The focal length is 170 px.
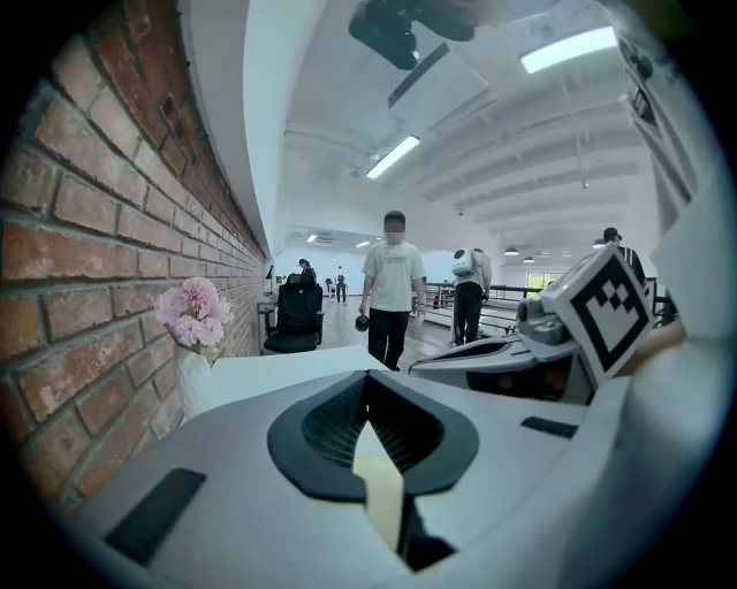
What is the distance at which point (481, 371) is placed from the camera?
0.330 feet

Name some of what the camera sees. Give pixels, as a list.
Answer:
- bread [381,502]

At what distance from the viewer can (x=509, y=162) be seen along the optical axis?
93.72 inches

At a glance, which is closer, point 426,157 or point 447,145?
point 447,145

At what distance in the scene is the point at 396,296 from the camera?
4.552 ft

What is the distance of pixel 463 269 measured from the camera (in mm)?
2384

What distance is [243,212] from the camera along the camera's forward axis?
77.5cm

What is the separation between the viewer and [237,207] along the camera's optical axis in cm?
75.1

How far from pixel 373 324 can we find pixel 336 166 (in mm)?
2702

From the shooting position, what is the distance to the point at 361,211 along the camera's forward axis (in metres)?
3.40

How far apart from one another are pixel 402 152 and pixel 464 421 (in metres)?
2.79

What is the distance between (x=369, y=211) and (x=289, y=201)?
63.35 inches

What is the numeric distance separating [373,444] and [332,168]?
3.40m

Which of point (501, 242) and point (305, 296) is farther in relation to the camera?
point (501, 242)

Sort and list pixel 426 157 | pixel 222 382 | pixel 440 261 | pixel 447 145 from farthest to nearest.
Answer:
pixel 440 261 > pixel 426 157 > pixel 447 145 > pixel 222 382

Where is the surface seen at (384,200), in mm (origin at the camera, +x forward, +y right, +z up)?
(3592, 334, 2028)

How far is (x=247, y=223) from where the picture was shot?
1034 millimetres

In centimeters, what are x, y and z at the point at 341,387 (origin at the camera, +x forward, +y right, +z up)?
(8.1, -1.4, -4.9)
